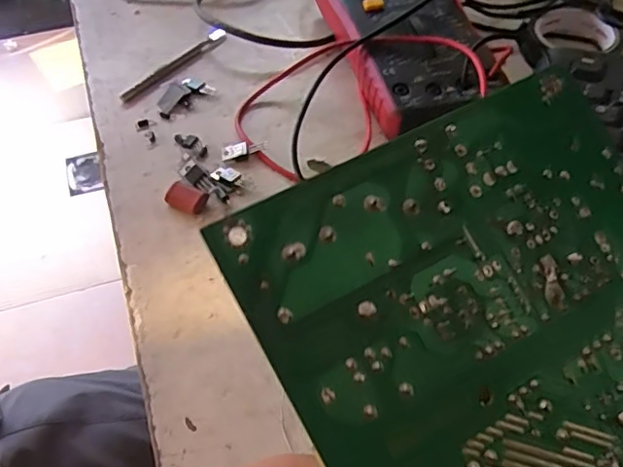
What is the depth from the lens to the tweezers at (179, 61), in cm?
37.9
